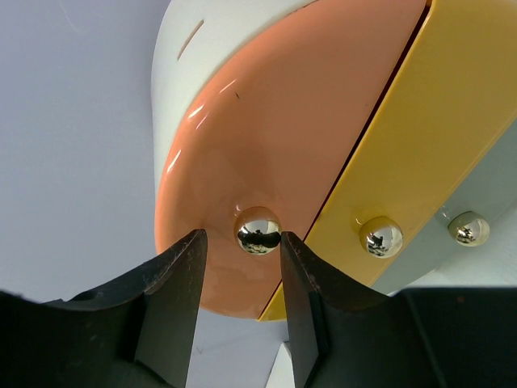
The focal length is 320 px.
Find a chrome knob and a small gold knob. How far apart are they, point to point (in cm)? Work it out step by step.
Chrome knob: pixel (381, 238), depth ≈ 17.1 cm
Small gold knob: pixel (469, 229), depth ≈ 20.1 cm
Difference in the image plane ≈ 6.9 cm
Depth difference = 20.1 - 17.1 = 3.0 cm
Straight-line distance = sqrt(difference in the image plane^2 + depth difference^2) = sqrt(6.9^2 + 3.0^2) = 7.5 cm
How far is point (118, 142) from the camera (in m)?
0.32
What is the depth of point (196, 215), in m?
0.15
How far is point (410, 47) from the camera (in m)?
0.12
